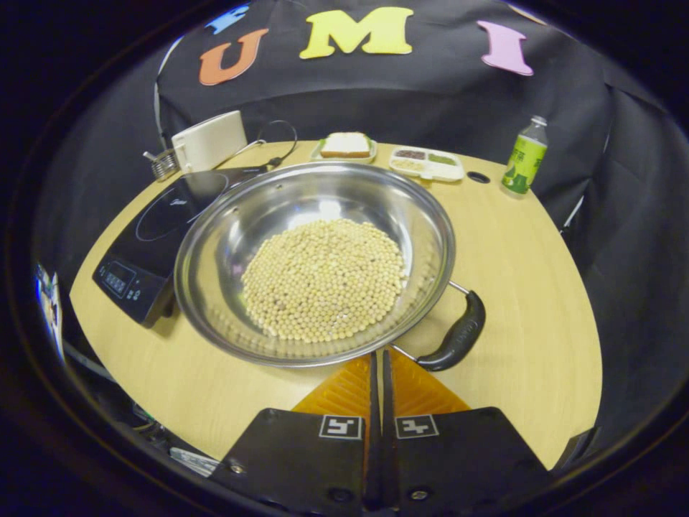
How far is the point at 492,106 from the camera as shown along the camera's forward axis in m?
0.442

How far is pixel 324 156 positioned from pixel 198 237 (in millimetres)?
342

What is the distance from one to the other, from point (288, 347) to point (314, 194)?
0.652 feet

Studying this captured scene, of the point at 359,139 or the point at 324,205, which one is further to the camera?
the point at 359,139

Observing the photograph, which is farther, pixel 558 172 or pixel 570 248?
pixel 570 248

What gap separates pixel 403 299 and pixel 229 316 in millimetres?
160

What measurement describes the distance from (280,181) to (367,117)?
54.0 centimetres

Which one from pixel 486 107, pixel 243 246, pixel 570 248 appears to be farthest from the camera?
pixel 570 248

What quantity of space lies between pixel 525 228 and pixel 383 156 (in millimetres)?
358

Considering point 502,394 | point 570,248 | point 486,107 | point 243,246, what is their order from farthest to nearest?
point 570,248 → point 486,107 → point 243,246 → point 502,394

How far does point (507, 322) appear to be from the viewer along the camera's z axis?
0.625ft

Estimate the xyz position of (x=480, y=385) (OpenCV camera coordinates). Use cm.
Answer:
(11.8, 13.0, 15.0)

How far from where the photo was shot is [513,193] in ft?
1.159

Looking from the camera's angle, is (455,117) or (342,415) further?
(455,117)

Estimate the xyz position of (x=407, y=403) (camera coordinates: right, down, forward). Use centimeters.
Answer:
(2.5, 7.1, 7.8)

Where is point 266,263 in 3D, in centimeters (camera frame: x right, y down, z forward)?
(-8.6, 0.5, 24.3)

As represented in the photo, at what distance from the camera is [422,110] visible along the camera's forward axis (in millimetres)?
537

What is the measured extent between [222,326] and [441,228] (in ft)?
0.681

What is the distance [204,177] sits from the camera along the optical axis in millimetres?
382

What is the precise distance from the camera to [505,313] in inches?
7.80

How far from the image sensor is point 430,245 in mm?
195

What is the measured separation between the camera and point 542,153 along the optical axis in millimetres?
262

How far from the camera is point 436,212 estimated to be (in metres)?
0.194
